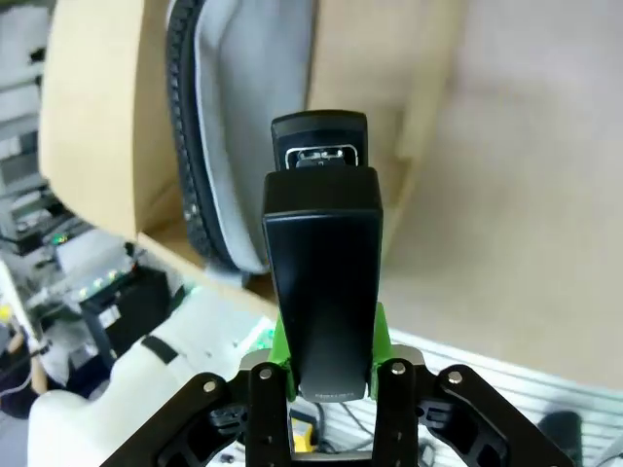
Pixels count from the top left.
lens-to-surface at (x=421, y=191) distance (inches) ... 9.5
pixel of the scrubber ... not in frame
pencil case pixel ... (x=242, y=118)
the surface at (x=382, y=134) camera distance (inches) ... 9.3
